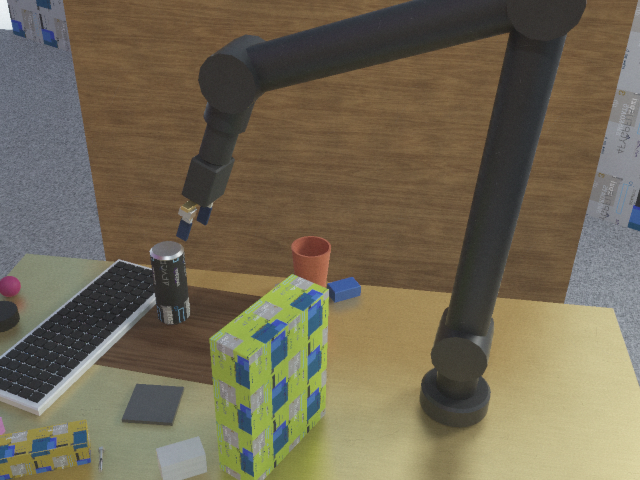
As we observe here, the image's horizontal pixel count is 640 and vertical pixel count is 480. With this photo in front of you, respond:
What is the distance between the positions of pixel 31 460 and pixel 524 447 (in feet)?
2.12

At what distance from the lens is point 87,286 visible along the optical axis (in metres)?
1.26

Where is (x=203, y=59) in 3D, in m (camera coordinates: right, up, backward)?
(-0.235, 0.364, -1.474)

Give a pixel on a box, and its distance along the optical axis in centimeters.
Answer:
(270, 377), 86.2 centimeters

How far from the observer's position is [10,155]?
3.86 meters

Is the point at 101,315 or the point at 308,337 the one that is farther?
the point at 101,315

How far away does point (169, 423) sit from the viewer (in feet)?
3.31

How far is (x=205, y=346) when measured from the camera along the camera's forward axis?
115.2cm

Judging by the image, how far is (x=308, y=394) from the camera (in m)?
0.97

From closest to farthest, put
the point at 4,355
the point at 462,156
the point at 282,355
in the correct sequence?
the point at 282,355, the point at 4,355, the point at 462,156

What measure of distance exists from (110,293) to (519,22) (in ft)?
2.67

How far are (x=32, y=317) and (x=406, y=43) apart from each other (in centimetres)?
78.4

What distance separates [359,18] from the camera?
0.81m

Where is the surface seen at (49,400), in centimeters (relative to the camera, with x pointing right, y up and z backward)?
(-38.2, -22.7, -103.1)

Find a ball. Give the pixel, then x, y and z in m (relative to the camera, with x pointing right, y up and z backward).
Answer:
(9, 286), at (-0.524, -0.078, -1.232)

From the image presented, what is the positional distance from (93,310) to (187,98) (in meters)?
0.53

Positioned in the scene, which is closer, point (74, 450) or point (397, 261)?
point (74, 450)

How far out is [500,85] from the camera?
0.79 meters

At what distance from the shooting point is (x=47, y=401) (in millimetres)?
1028
